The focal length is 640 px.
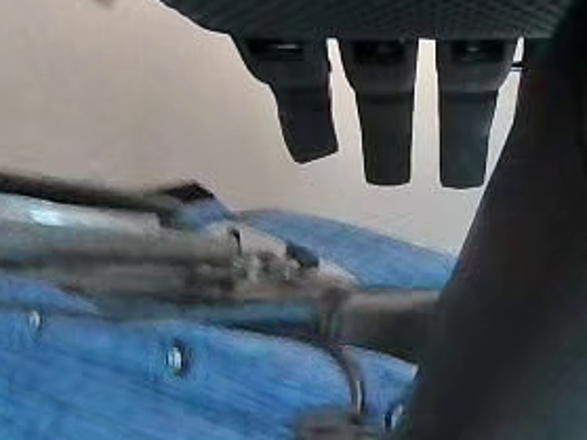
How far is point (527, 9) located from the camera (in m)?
0.064

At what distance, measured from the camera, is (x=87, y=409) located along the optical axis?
1.063 feet

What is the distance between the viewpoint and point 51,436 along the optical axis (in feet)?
1.101

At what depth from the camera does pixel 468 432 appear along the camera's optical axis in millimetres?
59

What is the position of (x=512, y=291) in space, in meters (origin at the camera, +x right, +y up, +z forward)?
(0.019, -0.006, 0.052)

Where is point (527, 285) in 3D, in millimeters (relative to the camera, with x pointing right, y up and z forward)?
(20, -5, 51)

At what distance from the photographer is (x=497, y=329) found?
0.054 metres

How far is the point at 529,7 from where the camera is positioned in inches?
2.48

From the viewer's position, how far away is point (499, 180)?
2.17 inches

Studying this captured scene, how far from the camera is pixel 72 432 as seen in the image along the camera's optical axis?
0.326 meters

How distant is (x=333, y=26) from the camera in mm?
78

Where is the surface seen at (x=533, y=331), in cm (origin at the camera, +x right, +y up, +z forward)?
(2.0, -0.9, 5.1)
